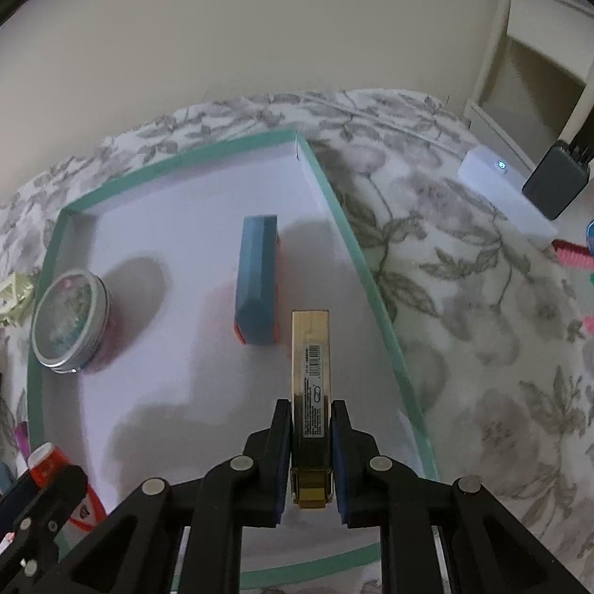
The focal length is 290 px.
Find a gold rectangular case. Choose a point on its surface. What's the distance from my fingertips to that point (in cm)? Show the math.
Where the fingertips would meet: pixel (309, 412), depth ≈ 12.9 cm
Gold rectangular case: pixel (311, 377), depth ≈ 11.2 cm
Ahead = object depth − fingertip depth = 11.2 − 12.9 = -1.7 cm
Right of the fingertips ≈ 0.1 cm
Down from the fingertips ≈ -1.9 cm
Straight-line distance = √(ahead² + right² + down²) = √((-1.7)² + 0.1² + (-1.9)²) = 2.6 cm
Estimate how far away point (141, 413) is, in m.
0.149
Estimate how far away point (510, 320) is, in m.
0.173
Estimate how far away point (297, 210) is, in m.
0.201
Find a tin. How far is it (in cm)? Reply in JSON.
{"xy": [69, 325], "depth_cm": 13.9}
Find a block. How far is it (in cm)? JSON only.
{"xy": [257, 278], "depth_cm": 13.2}
